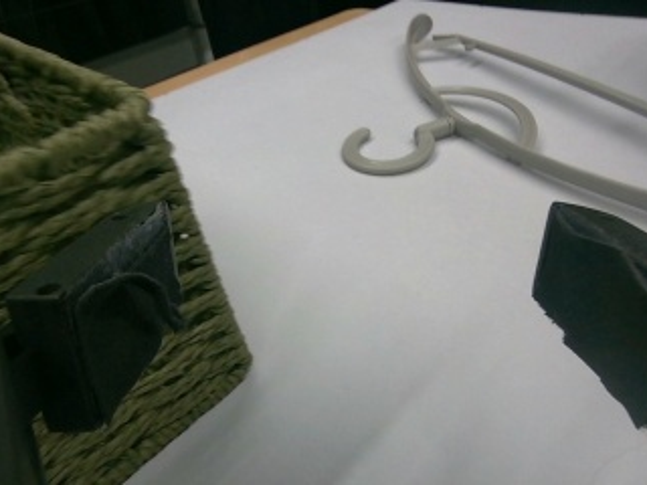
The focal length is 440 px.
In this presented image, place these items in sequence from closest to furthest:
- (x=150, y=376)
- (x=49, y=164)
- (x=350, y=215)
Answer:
(x=49, y=164)
(x=150, y=376)
(x=350, y=215)

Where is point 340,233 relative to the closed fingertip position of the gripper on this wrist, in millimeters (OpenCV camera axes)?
(4, -1, 147)

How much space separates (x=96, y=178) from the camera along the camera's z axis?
0.372 ft

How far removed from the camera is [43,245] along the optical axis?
4.35 inches

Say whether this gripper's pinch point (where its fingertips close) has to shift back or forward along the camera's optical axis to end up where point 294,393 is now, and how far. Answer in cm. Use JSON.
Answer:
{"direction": "forward", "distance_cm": 7.2}

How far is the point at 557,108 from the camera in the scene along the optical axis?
1.146 feet

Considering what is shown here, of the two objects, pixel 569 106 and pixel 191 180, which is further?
pixel 569 106

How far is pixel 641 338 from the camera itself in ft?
0.23

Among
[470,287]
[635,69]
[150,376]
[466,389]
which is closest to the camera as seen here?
[150,376]

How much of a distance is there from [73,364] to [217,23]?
242.1 centimetres

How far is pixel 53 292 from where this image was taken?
6.7 centimetres

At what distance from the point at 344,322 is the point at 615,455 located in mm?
112

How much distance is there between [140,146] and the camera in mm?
118

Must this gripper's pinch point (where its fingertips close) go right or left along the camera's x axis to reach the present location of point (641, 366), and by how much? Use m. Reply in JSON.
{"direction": "right", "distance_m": 0.047}

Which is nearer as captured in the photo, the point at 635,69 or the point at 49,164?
the point at 49,164

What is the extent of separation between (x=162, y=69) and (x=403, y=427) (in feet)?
6.15

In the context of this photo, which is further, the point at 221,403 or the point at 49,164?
the point at 221,403

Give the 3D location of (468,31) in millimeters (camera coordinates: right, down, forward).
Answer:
(173, -253, 521)

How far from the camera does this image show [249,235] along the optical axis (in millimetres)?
260

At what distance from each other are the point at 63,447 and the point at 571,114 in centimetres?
37.8

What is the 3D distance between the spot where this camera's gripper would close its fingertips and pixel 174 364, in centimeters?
9.0

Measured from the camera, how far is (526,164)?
284mm

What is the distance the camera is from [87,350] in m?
0.07

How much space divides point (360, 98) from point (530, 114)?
0.14 m

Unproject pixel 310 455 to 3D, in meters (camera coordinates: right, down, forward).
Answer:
(-0.005, 0.078, 0.160)

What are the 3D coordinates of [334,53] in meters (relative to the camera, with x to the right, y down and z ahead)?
(0.013, -0.217, 0.503)

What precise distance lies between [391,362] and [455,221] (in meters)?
0.10
